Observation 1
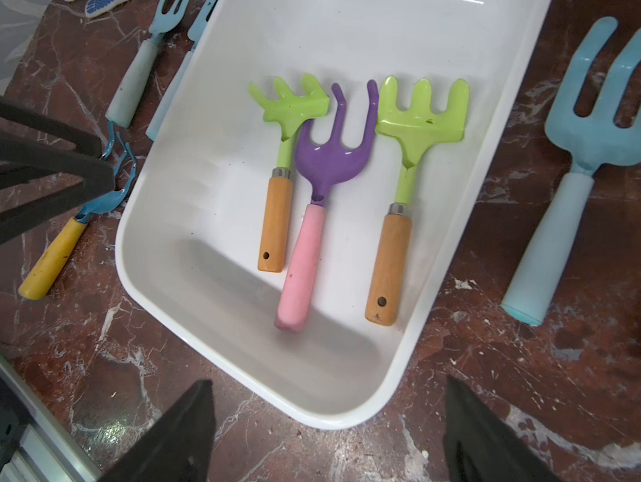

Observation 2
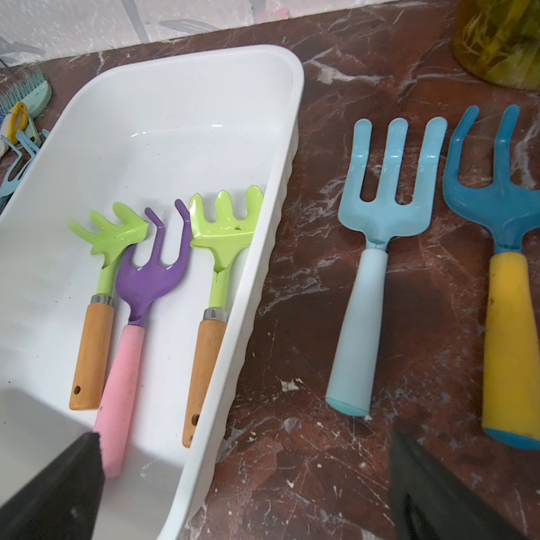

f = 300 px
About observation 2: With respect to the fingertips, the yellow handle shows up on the right side of the frame.
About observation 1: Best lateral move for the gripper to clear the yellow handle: right.
